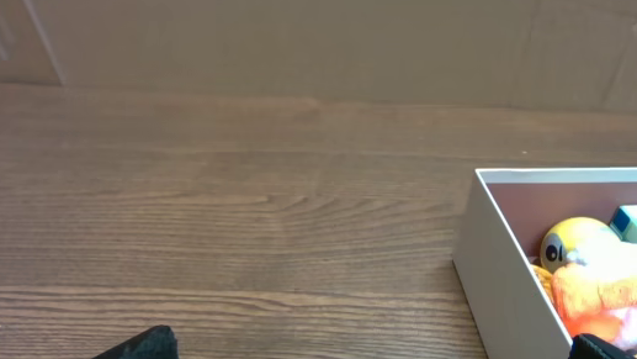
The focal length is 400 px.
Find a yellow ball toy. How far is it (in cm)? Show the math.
Location: (574, 230)
Edges: (540, 255), (604, 224)
Size in the image = sqrt((604 - 540)**2 + (255 - 224)**2) = 71 px
Real size ~ 5.2 cm
Depth = focal length * real size / size in the image = 400 * 5.2 / 71 = 29.3 cm
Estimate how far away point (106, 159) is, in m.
0.44
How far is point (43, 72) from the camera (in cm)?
56.9
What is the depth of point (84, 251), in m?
0.33
